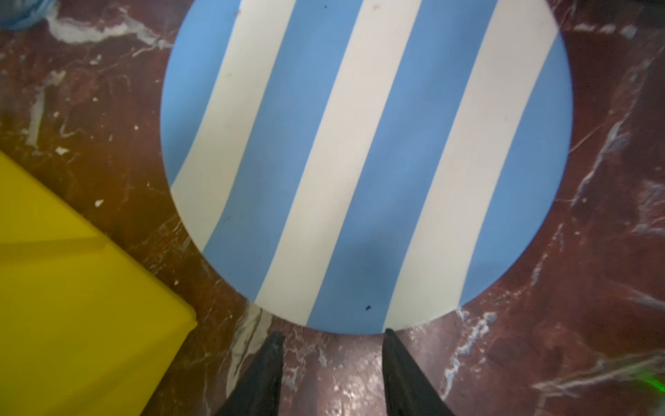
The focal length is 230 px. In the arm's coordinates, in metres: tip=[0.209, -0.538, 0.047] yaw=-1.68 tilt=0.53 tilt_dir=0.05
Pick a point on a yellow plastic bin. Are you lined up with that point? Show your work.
Yellow plastic bin: pixel (95, 327)
Spot straight below the gripper: (335, 312)
Error right in the picture: about -0.090 m
Error up in the picture: about 0.007 m (measured in the arm's xy plane; from this camera angle, the point appears below the landing spot)
Picture right, in the arm's axes = (cos(yaw), sin(yaw)) = (cos(-1.68), sin(-1.68)) = (-0.109, -0.994)
Picture up, in the arm's axes = (-sin(yaw), cos(yaw)) = (0.994, -0.109)
Move = error right * picture right + error up * picture up = -0.090 * (-0.109, -0.994) + 0.007 * (0.994, -0.109) = (0.017, 0.089) m
New position = tip + move = (0.209, -0.538) + (0.017, 0.089) = (0.226, -0.449) m
Length of the move = sqrt(0.017^2 + 0.089^2) = 0.091 m
Lined up (within 0.02 m)? 0.091 >= 0.02, so no
